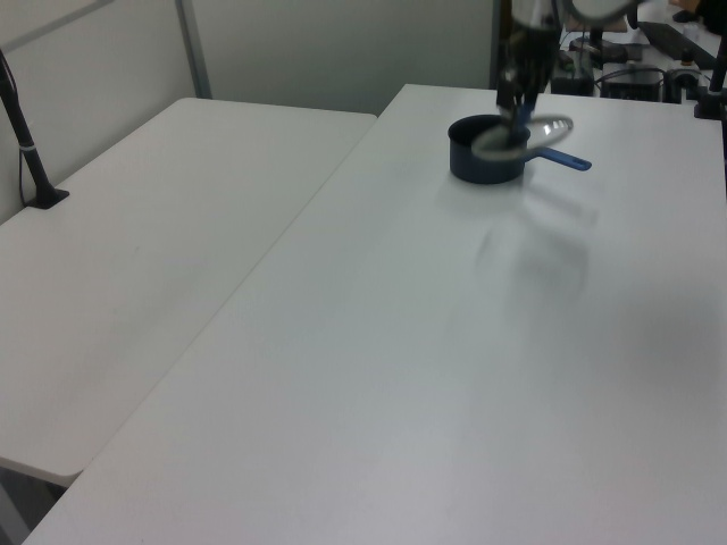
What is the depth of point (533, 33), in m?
1.043
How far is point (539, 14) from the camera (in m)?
1.013
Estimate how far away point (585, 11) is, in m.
0.895
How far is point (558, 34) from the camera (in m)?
1.052
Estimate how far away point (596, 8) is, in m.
0.885
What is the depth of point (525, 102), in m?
1.198
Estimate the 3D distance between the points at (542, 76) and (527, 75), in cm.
4.8
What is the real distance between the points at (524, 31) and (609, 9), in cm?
18.5
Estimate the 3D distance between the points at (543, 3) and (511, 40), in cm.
8.9
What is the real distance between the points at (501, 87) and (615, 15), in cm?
23.2
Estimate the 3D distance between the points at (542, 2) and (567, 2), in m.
0.102
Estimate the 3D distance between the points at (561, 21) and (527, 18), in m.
0.051
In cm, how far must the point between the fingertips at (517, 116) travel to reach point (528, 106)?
3.2
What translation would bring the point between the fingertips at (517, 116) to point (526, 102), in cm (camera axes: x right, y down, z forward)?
1.8, -2.6, 1.1
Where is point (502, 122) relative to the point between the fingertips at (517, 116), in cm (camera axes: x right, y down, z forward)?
-3.0, 1.5, -2.6
